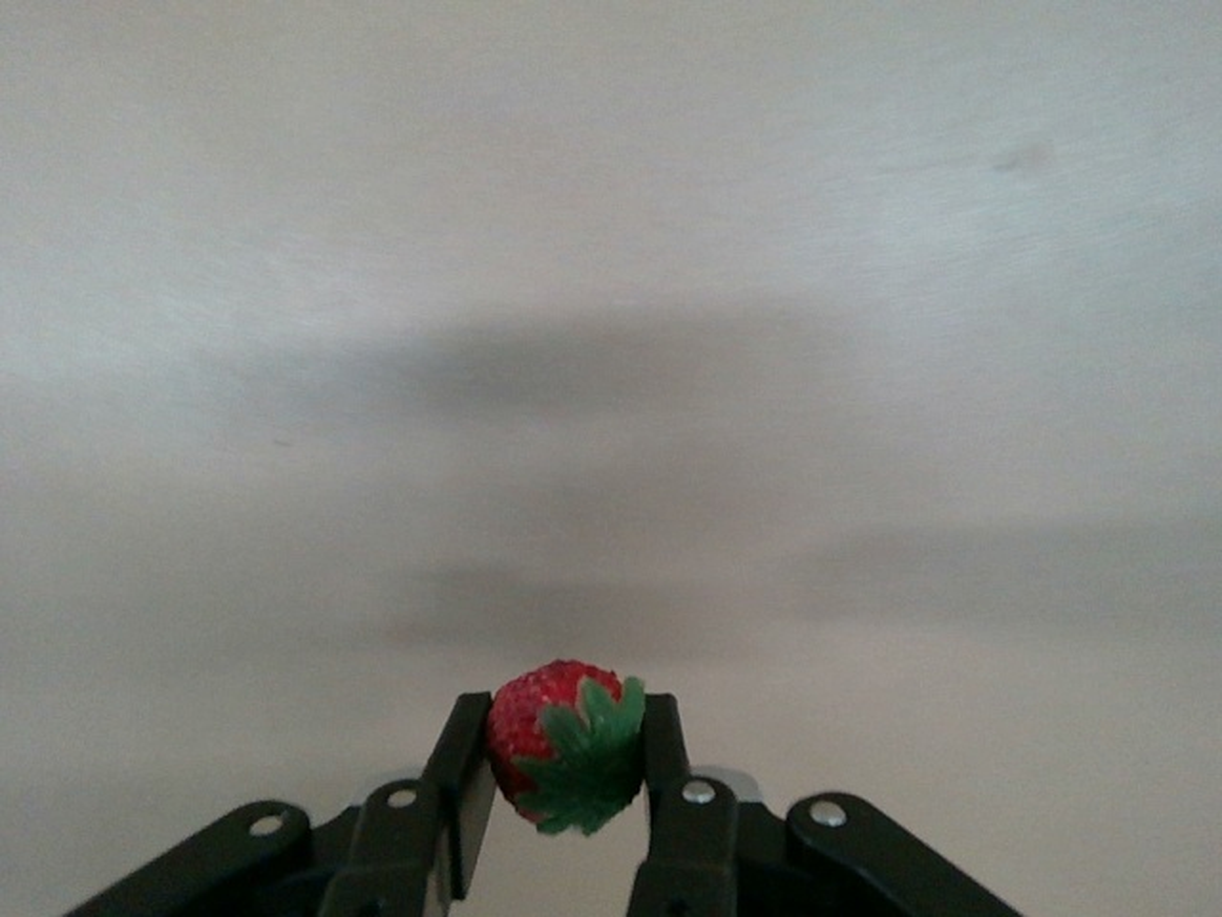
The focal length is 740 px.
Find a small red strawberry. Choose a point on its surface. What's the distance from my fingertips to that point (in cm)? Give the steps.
Where the fingertips would meet: at (567, 730), depth ~ 16.4 cm
Small red strawberry: at (566, 717), depth ~ 13.6 cm
Ahead = object depth - fingertip depth = 13.6 - 16.4 = -2.8 cm
Right of the fingertips ~ 0.2 cm
Down from the fingertips ~ -1.2 cm
Total distance = sqrt(ahead**2 + right**2 + down**2) = sqrt((-2.8)**2 + 0.2**2 + (-1.2)**2) = 3.1 cm
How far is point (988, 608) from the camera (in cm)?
23.0
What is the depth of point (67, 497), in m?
0.282
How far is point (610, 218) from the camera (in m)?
0.223
